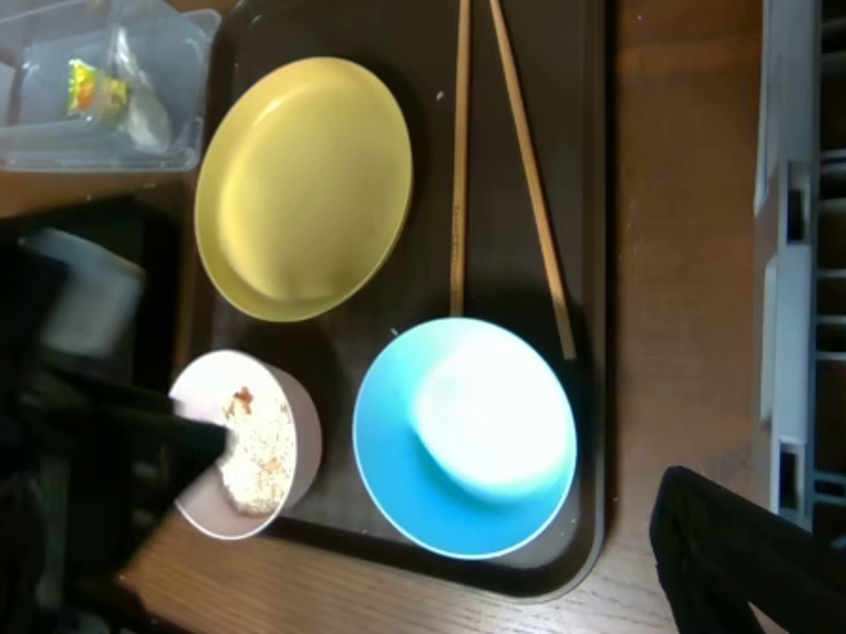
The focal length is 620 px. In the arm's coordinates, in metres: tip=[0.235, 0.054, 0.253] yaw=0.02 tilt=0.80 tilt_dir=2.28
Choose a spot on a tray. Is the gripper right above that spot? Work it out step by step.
Tray: pixel (366, 12)
Spot straight below the gripper: (620, 437)
Offset right in the image ≈ -0.145 m
Offset up in the image ≈ 0.286 m
Image right, in the arm's axes = (cos(yaw), sin(yaw)) = (cos(0.02), sin(0.02)) = (1.000, 0.020)
Image up, in the arm's axes = (-sin(yaw), cos(yaw)) = (-0.020, 1.000)
Move = offset right × image right + offset up × image up = -0.145 × (1.000, 0.020) + 0.286 × (-0.020, 1.000) = (-0.151, 0.283) m
Target = tip + move = (0.235, 0.054) + (-0.151, 0.283) = (0.084, 0.337) m
Length of the move = √((-0.151)² + 0.283²) = 0.321 m
Lined up (within 0.02 m)? 0.321 ≥ 0.02, so no
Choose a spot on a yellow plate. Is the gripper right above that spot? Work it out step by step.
Yellow plate: pixel (301, 195)
Spot straight below the gripper: (620, 437)
Offset right in the image ≈ -0.201 m
Offset up in the image ≈ 0.162 m
Image right, in the arm's axes = (cos(yaw), sin(yaw)) = (cos(0.02), sin(0.02)) = (1.000, 0.020)
Image up, in the arm's axes = (-sin(yaw), cos(yaw)) = (-0.020, 1.000)
Move = offset right × image right + offset up × image up = -0.201 × (1.000, 0.020) + 0.162 × (-0.020, 1.000) = (-0.204, 0.158) m
Target = tip + move = (0.235, 0.054) + (-0.204, 0.158) = (0.031, 0.212) m
Length of the move = √((-0.204)² + 0.158²) = 0.258 m
Lined up (within 0.02 m)? 0.258 ≥ 0.02, so no
